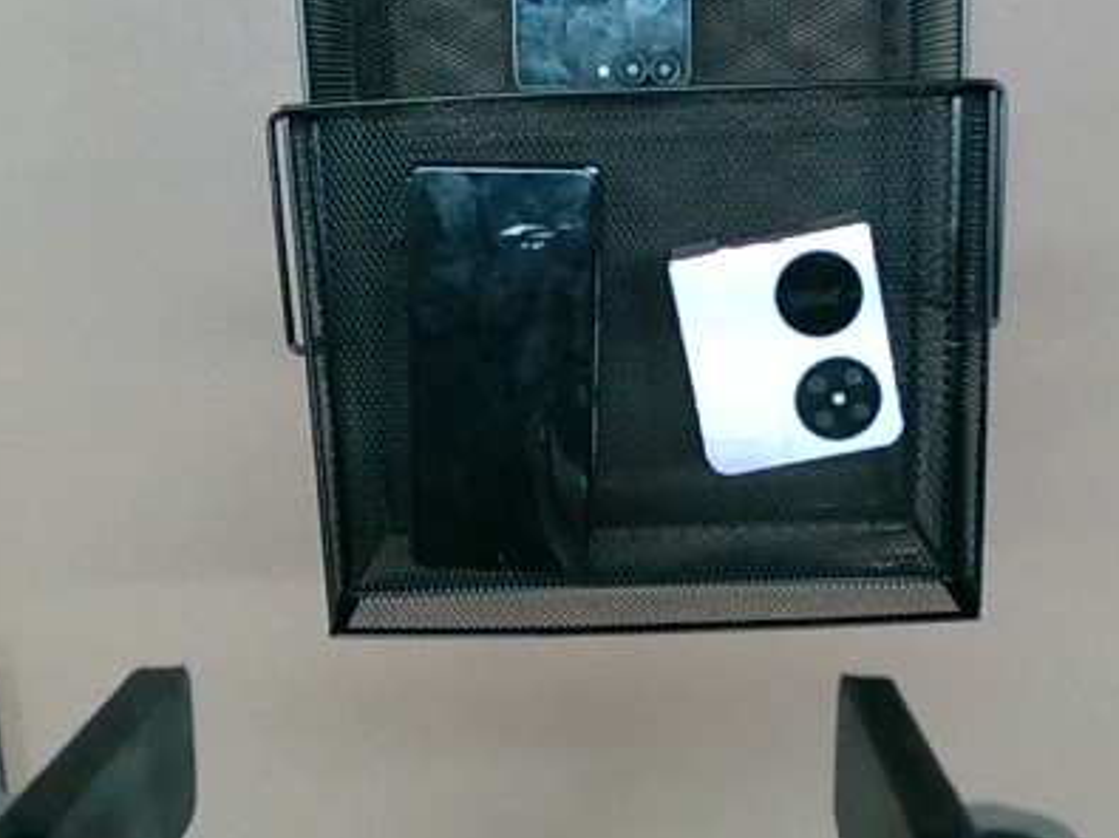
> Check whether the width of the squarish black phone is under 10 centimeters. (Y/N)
Y
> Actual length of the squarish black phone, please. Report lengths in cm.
approx. 15.3 centimeters
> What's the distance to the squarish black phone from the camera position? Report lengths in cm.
approx. 40.1 centimeters
